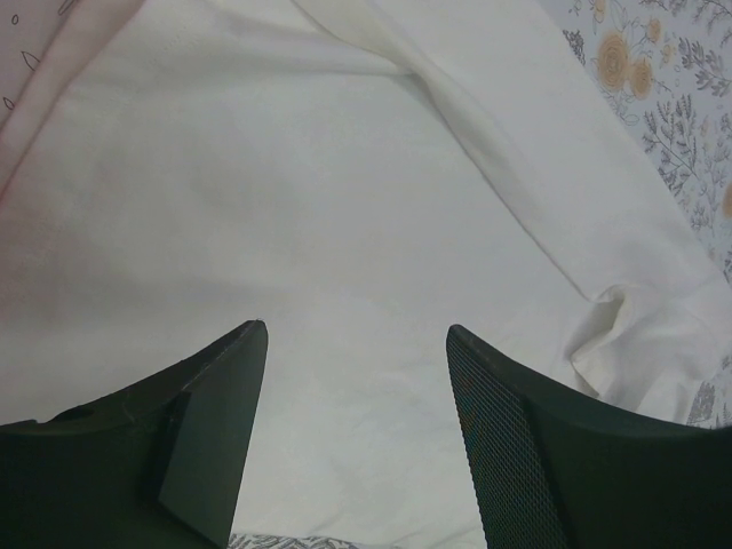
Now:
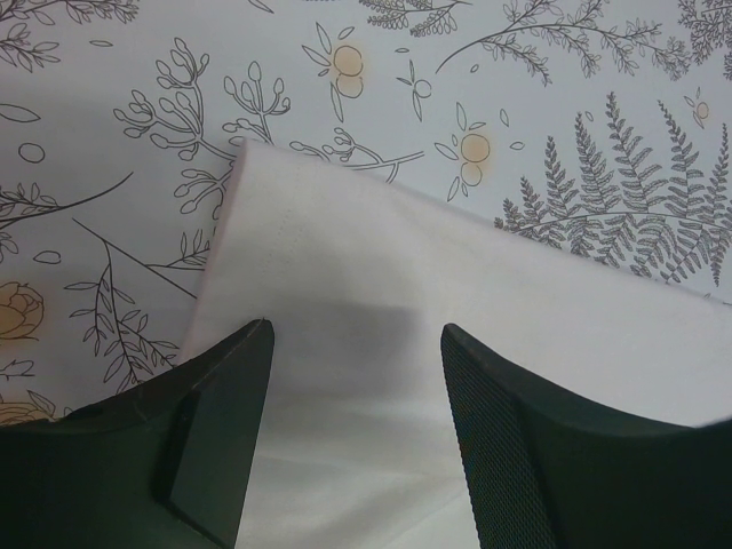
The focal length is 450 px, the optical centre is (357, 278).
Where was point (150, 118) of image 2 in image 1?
out of view
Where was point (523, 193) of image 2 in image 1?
out of view
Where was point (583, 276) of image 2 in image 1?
out of view
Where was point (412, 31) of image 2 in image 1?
out of view
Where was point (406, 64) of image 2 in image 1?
out of view
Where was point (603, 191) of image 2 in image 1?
out of view
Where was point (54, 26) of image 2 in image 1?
out of view
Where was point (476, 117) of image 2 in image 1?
out of view
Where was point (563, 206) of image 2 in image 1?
out of view
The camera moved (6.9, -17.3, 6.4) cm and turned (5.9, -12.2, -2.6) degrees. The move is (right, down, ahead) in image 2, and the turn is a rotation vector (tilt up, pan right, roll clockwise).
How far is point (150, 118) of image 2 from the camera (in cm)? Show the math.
In image 1: out of view, so can't triangulate
Estimated depth ≈ 13.7 cm
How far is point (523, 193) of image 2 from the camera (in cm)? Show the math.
In image 1: out of view, so can't triangulate
Estimated depth ≈ 18.2 cm
